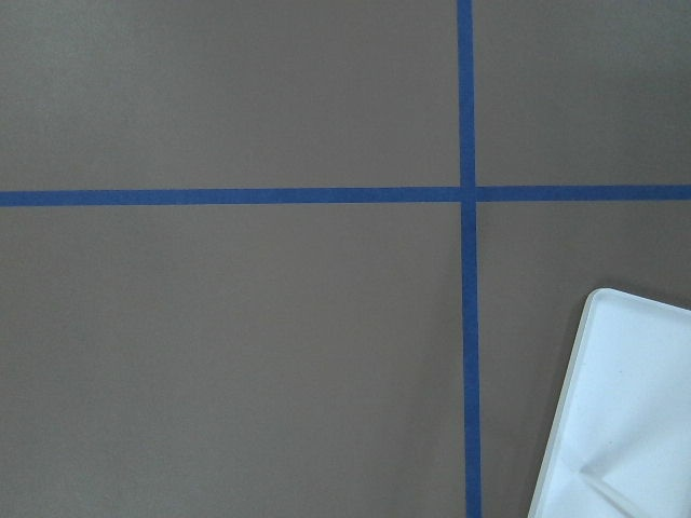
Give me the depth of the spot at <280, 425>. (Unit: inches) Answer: 12.7in
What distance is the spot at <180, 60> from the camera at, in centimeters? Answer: 32.9cm
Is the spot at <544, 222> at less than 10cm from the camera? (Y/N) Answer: N
